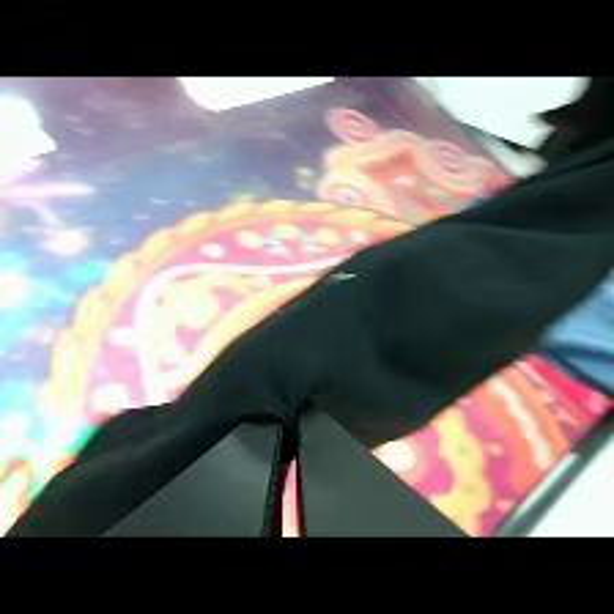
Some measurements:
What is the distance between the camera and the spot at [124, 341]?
Depth: 677 millimeters.
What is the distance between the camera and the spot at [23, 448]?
Depth: 583 millimeters.
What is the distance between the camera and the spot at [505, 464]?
Depth: 764 millimeters.
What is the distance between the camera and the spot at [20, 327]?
Depth: 648 millimeters.
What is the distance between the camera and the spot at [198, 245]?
Depth: 781 millimeters.
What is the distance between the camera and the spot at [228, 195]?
Depth: 844 millimeters.
